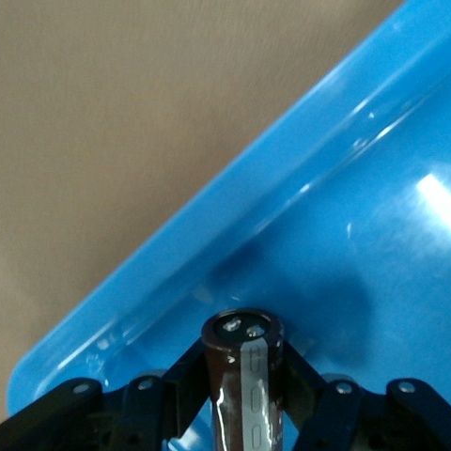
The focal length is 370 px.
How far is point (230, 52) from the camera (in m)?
0.124
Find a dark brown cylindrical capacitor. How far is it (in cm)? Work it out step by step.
Pixel: (241, 338)
Opposite edges: (209, 380), (280, 380)
Apparent size = 280 − 209 = 71 px
Actual size ≈ 2.4 cm
Depth = focal length × actual size / apparent size = 370 × 2.4 / 71 = 12.5 cm
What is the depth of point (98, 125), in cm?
13.7
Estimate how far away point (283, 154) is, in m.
0.100
